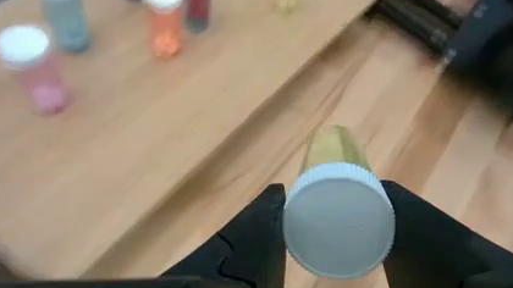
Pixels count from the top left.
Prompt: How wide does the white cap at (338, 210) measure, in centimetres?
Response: 2.4 centimetres

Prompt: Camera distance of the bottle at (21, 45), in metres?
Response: 0.221 metres

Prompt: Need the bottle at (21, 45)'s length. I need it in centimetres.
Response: 6.2 centimetres

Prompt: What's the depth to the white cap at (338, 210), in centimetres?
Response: 8.8 centimetres

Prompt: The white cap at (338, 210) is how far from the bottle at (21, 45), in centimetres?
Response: 22.1 centimetres

